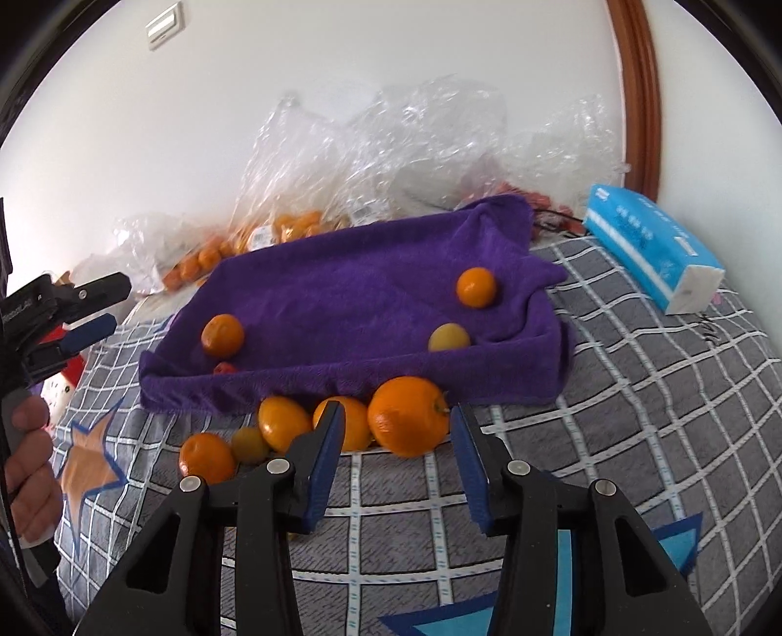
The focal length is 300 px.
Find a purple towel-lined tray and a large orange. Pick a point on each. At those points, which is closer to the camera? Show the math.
Purple towel-lined tray: pixel (342, 294), depth ~ 28.3 cm
Large orange: pixel (408, 416), depth ~ 14.2 cm
Depths: 14.2 < 28.3
Answer: large orange
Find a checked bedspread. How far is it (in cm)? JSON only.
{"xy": [636, 392], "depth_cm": 14.5}
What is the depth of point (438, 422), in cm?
14.4
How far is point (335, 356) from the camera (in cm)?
22.3
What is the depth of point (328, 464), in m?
0.084
